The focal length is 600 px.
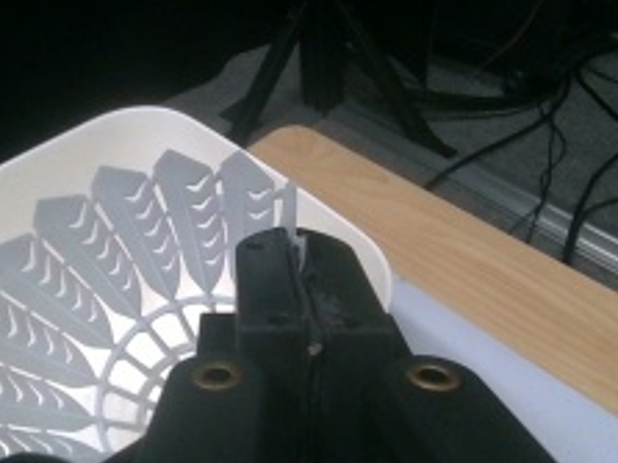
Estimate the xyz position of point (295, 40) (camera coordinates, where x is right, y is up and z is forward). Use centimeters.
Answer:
(-3.9, 46.8, 149.6)

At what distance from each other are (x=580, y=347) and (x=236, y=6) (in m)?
1.309

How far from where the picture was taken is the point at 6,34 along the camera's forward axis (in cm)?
108.5

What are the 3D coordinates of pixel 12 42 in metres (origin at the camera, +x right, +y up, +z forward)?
(-0.570, 0.364, 1.100)

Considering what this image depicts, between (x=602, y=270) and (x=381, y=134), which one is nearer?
(x=602, y=270)

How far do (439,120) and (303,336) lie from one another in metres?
1.590

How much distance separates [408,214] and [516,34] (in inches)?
44.18

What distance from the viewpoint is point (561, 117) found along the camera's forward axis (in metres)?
1.593

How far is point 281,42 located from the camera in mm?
1481

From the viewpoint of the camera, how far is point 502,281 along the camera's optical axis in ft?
1.408

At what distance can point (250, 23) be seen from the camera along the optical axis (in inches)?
60.55

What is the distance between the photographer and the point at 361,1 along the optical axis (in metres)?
1.497

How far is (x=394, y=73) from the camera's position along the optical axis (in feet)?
4.995

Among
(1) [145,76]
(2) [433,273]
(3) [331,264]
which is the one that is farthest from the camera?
(1) [145,76]

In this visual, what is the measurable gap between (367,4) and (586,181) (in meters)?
0.649

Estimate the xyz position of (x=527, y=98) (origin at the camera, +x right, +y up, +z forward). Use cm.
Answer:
(54.9, 33.8, 162.8)

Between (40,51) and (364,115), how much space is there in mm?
832

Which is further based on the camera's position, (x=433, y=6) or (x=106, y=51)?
(x=433, y=6)

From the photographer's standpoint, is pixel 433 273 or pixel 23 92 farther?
pixel 23 92

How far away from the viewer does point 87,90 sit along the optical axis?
4.245ft

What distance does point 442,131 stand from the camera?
1579 mm

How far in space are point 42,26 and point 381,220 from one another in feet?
3.167

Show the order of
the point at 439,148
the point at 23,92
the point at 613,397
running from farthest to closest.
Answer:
the point at 439,148
the point at 23,92
the point at 613,397
